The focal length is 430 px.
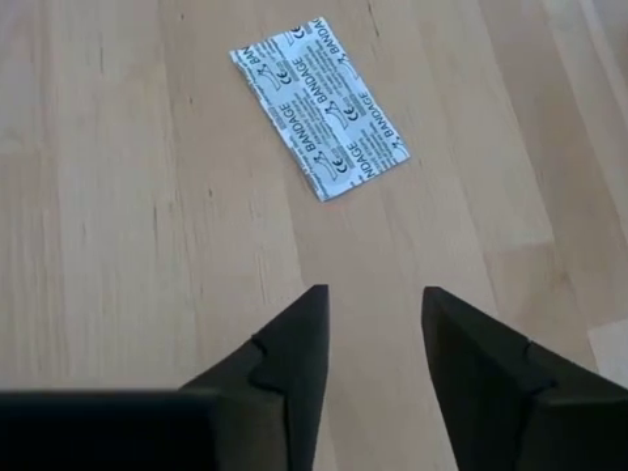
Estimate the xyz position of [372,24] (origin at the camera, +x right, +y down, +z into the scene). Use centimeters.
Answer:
(3.3, -11.9, 23.6)

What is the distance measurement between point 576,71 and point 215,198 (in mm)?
238

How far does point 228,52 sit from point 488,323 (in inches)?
7.42

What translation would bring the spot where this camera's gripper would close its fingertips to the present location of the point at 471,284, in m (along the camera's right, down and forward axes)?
(0.060, 0.006, 0.097)

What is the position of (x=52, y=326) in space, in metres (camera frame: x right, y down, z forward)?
(-0.099, 0.035, 0.168)

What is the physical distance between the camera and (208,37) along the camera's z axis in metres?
0.21

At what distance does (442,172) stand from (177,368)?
15.6 cm

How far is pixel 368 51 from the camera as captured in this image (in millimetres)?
231

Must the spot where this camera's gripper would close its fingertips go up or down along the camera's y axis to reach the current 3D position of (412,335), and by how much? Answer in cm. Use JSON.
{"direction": "down", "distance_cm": 2.8}

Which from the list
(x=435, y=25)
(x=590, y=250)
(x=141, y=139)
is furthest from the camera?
(x=435, y=25)

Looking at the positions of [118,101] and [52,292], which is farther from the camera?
[118,101]

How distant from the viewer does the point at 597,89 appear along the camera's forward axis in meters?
0.26

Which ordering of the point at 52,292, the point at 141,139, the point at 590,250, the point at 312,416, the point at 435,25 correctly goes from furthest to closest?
1. the point at 435,25
2. the point at 590,250
3. the point at 141,139
4. the point at 52,292
5. the point at 312,416

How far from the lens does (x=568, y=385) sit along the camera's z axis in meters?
0.06

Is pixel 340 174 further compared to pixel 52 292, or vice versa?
pixel 340 174

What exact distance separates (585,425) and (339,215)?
16.0 centimetres

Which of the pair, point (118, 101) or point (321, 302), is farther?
point (118, 101)

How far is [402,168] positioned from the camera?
21.5 centimetres

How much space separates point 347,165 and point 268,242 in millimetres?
56

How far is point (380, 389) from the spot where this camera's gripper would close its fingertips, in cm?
9.0

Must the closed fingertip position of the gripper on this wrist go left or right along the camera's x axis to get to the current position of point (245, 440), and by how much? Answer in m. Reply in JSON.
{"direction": "left", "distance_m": 0.024}

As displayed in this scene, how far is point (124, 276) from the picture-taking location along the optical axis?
17.7cm

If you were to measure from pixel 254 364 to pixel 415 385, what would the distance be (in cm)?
14.0

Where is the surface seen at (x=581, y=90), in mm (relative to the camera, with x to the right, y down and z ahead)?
(168, -91, 255)

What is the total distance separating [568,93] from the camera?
25.2 cm

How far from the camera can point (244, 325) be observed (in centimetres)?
18.1

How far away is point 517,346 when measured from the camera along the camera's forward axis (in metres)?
0.07
